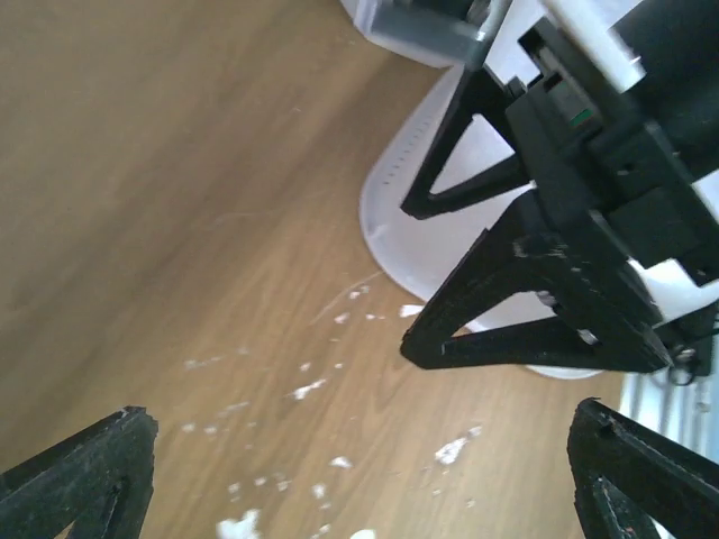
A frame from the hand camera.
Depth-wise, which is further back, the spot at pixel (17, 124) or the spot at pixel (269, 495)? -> the spot at pixel (17, 124)
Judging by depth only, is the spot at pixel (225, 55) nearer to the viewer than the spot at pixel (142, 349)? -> no
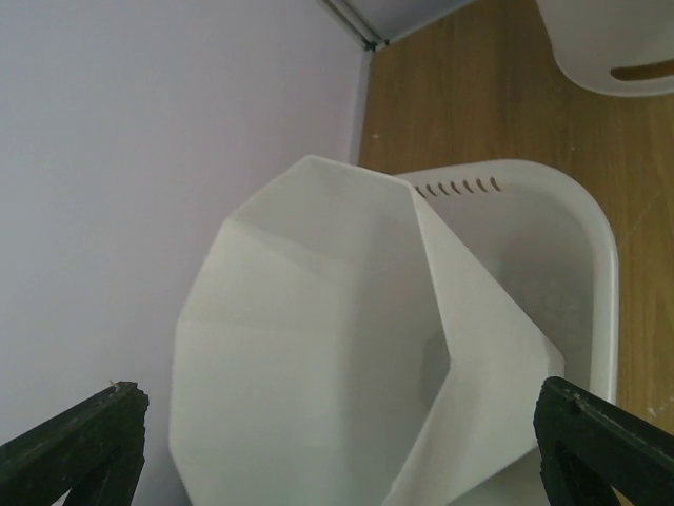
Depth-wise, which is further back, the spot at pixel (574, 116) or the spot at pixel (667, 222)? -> the spot at pixel (574, 116)
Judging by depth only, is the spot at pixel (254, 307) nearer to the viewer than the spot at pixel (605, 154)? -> yes
